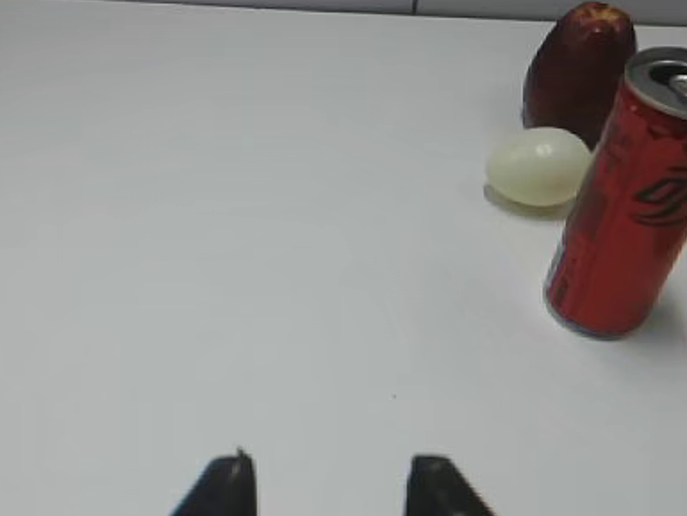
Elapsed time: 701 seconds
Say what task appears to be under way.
The gripper seems to be positioned over a table with a few objects on it, but no specific task is clear yet.
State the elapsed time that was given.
The elapsed time is 701 seconds.
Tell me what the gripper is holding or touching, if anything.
The gripper's fingers are open and it isn't holding anything.
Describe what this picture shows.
A white tabletop with a red drink can, a pale egg-shaped object and a dark reddish-brown oval object grouped toward the right, with two dark gripper fingertips at the bottom edge.
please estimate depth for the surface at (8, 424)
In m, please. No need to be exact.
0.39 m
